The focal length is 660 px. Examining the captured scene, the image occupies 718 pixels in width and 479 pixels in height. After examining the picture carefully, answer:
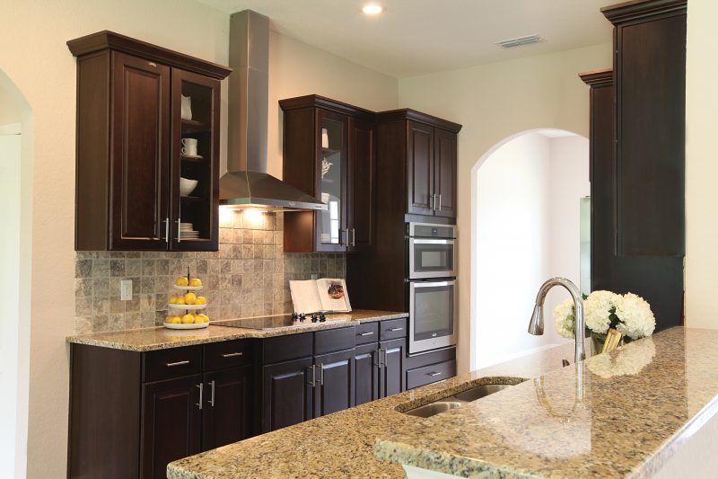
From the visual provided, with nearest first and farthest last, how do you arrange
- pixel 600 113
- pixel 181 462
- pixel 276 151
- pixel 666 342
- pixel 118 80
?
pixel 181 462, pixel 666 342, pixel 118 80, pixel 600 113, pixel 276 151

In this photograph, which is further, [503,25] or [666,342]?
[503,25]

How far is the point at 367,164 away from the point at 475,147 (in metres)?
1.01

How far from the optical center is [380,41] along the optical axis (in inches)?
194

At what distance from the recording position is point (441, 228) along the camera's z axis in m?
5.38

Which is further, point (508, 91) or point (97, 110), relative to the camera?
point (508, 91)

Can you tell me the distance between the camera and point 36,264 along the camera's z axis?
3.28 m

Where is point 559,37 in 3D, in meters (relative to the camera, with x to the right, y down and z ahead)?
(1.46, -1.47, 4.81)

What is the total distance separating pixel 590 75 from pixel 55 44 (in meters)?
3.05

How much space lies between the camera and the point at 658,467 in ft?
2.62

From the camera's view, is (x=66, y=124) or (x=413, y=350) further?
(x=413, y=350)

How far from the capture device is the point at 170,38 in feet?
13.0

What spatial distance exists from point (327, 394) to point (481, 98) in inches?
112

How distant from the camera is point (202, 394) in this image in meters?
3.44

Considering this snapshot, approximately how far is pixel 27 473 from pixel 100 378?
58 centimetres

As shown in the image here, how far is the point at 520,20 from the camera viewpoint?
4.46 meters

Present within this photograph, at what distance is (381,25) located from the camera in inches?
180

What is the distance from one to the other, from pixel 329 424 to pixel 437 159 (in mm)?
3805

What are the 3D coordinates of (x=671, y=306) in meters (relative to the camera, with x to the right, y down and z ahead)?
(1.72, 0.37, 3.64)

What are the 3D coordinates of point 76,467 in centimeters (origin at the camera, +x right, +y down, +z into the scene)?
(-146, 118, 341)

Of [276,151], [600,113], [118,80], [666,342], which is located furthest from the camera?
[276,151]

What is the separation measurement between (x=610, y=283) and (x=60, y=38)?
3314 millimetres

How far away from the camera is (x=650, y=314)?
235cm
